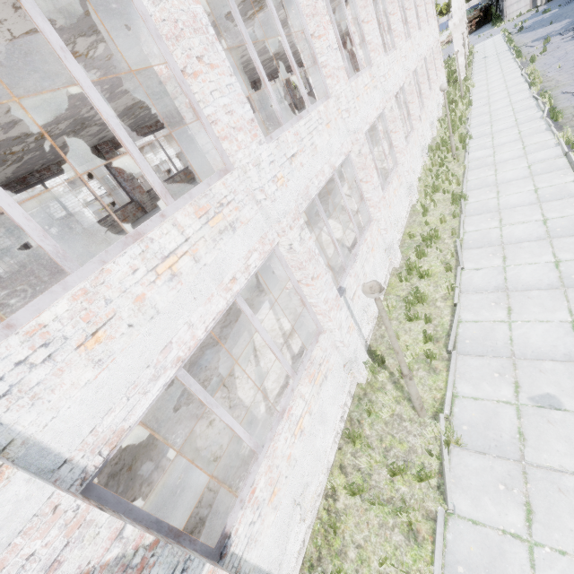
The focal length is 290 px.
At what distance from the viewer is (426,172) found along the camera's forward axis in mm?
13812

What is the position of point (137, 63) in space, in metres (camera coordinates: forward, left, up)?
(6.38, 3.32, 4.97)

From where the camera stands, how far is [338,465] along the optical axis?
18.5 ft

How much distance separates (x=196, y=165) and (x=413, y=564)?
57.7ft

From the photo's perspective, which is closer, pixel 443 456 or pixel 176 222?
pixel 176 222

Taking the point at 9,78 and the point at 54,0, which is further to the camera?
the point at 9,78

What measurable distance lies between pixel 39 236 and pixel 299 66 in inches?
1203

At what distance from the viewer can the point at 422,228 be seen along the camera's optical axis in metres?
10.5

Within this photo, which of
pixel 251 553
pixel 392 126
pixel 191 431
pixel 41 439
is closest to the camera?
pixel 41 439

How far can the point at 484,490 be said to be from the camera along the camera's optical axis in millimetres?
4398

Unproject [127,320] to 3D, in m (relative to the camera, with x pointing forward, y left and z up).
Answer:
(2.83, 1.57, -0.33)

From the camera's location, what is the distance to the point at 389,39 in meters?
12.7

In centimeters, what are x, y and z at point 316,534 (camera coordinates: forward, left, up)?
(492, -50, -425)

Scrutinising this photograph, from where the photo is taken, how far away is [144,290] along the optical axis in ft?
9.80

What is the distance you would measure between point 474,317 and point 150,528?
7.24 m

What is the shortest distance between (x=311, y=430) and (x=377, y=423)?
1585 mm

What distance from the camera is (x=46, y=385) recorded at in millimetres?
2301

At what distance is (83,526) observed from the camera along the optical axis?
7.44 feet

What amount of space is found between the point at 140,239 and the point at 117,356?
3.91ft

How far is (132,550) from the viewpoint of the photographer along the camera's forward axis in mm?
2533

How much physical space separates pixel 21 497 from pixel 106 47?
21.4 ft

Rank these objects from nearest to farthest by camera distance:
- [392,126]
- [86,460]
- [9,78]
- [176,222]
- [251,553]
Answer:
[86,460], [176,222], [251,553], [9,78], [392,126]

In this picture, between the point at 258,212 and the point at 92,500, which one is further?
the point at 258,212
